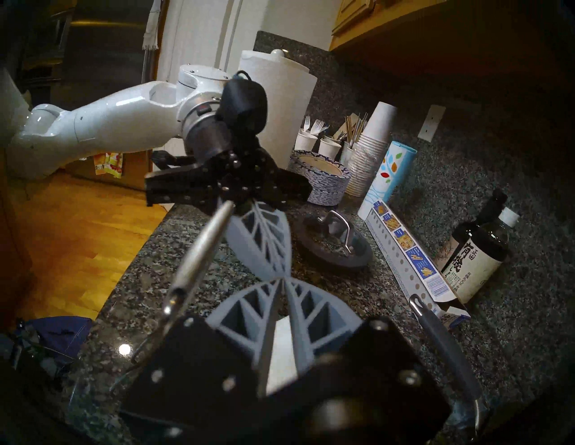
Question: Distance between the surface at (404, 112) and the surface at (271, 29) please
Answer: About 64.1 cm.

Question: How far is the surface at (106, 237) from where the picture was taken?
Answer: About 140.5 cm.

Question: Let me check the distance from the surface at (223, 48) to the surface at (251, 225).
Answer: About 117.3 cm.

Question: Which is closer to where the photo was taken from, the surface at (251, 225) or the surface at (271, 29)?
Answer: The surface at (251, 225).

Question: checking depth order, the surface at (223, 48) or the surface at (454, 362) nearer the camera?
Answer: The surface at (454, 362).

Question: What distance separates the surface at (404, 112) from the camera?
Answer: About 73.6 cm.

